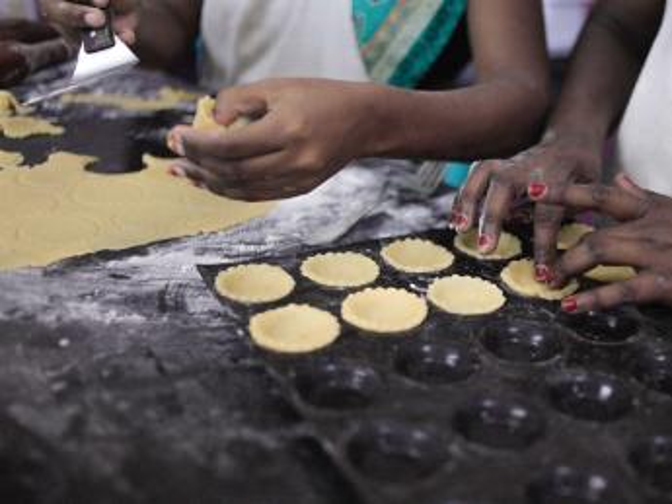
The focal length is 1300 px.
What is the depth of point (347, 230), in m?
1.152
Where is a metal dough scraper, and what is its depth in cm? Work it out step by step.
Pixel: (96, 59)
Opposite edges: (26, 104), (119, 39)
Size in the image = √((119 - 26)² + (104 - 39)²) = 113 px
Actual size ≈ 10.5 cm
Depth = focal length · actual size / size in the image = 1300 · 10.5 / 113 = 120.8 cm
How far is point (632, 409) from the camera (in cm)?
88.1
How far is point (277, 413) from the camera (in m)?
0.853
